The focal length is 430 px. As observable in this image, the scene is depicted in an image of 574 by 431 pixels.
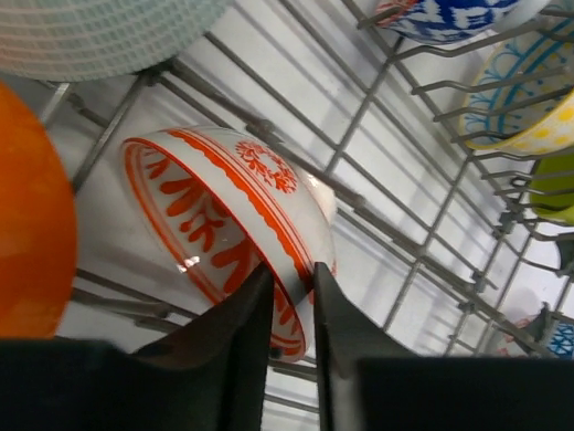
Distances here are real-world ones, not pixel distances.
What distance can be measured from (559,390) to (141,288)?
0.734 ft

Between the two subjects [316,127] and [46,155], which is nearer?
[46,155]

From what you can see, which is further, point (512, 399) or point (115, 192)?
point (115, 192)

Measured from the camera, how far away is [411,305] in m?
0.366

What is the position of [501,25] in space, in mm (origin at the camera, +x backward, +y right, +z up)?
(-201, 103, 91)

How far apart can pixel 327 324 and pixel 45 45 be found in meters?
0.100

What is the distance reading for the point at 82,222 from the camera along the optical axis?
209 mm

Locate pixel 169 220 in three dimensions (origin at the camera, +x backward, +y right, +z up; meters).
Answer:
(-0.228, -0.061, -0.003)

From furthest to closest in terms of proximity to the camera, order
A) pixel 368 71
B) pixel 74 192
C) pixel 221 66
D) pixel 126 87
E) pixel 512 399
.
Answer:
pixel 368 71
pixel 221 66
pixel 126 87
pixel 74 192
pixel 512 399

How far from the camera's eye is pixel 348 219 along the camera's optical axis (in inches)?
11.78

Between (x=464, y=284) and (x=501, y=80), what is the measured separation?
161mm

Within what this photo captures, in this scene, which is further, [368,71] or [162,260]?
[368,71]

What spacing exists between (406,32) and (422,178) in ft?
0.500

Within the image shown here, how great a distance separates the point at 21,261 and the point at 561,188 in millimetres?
347

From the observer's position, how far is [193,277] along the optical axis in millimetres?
240

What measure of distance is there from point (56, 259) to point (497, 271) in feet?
1.408

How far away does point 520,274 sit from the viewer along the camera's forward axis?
1.537 ft

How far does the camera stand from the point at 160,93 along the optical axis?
216 mm

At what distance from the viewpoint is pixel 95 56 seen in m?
0.120

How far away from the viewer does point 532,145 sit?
0.250 meters

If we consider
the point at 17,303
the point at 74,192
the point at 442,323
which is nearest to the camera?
the point at 17,303

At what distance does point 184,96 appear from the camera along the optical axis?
0.723 ft

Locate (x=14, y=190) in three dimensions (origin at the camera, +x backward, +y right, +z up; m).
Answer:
(-0.109, -0.067, 0.006)
